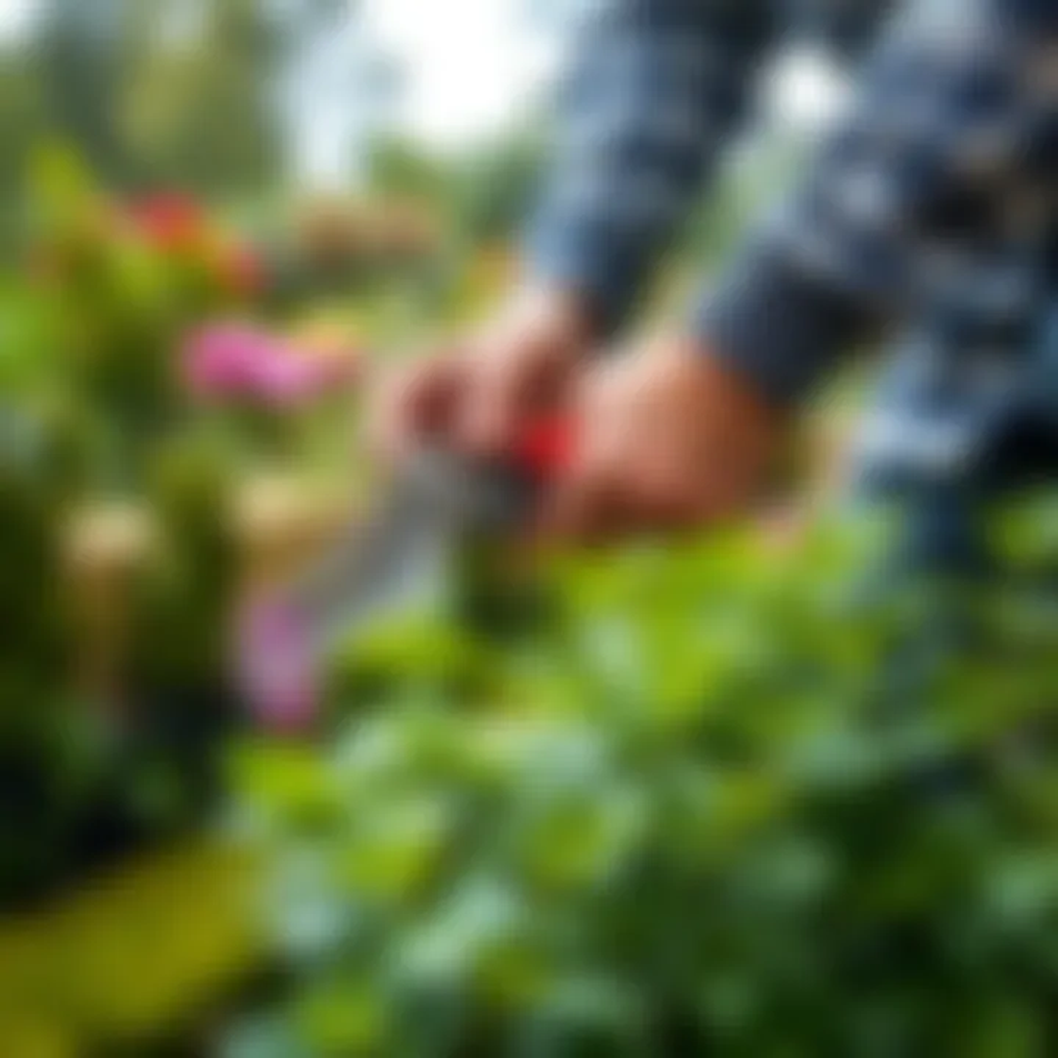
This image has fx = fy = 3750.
straight-line distance the pruning shears located at (387,562) to the pink flower located at (254,368) - 0.13 meters.
distance from camera to the pink flower located at (254,368) - 1.88 meters.
estimated depth of the pruning shears located at (387,562) - 1.82 meters.
camera range to pixel (416,272) - 1.95 meters.
pixel (18,713) depth - 1.80 meters.
point-to-point distance pixel (18,713)–pixel (510,438) - 0.27 meters.
